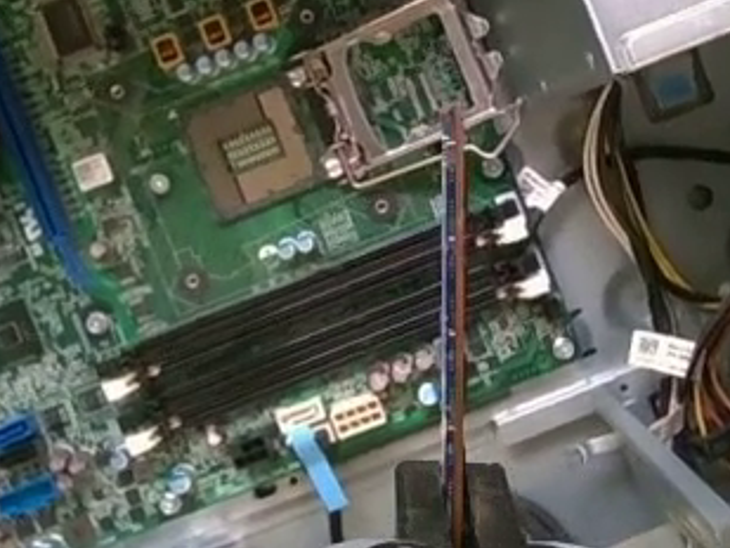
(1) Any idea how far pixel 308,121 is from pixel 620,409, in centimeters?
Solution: 15.0 cm
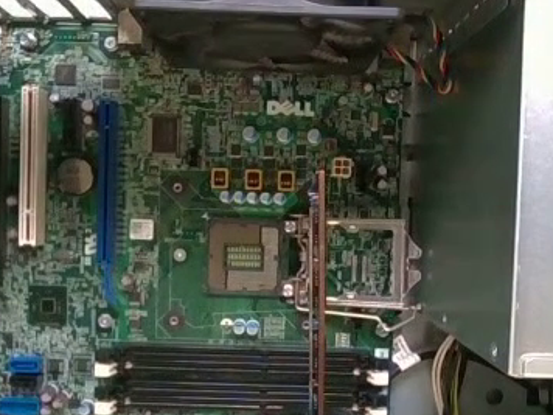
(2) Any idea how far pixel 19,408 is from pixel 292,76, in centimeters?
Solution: 24.3 cm
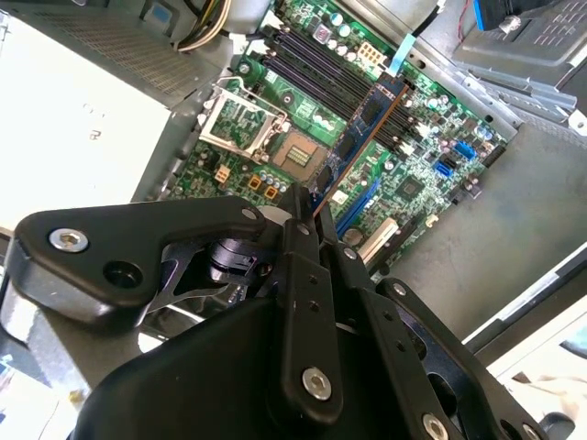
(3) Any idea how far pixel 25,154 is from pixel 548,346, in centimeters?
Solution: 32.3 cm
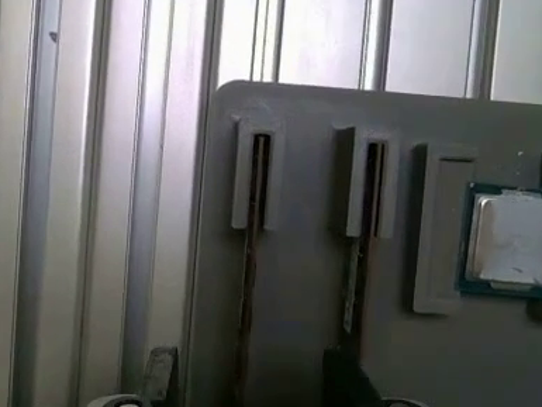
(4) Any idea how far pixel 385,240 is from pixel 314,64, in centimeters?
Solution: 6.8 cm
